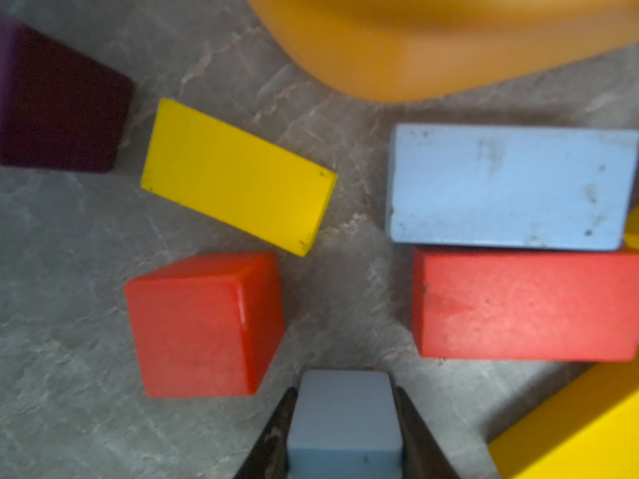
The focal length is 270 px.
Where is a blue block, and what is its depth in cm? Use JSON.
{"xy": [512, 187], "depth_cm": 6.8}
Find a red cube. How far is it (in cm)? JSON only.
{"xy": [499, 303], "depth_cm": 7.4}
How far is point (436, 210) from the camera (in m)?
0.070
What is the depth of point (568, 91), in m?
0.077
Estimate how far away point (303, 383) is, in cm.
8.8
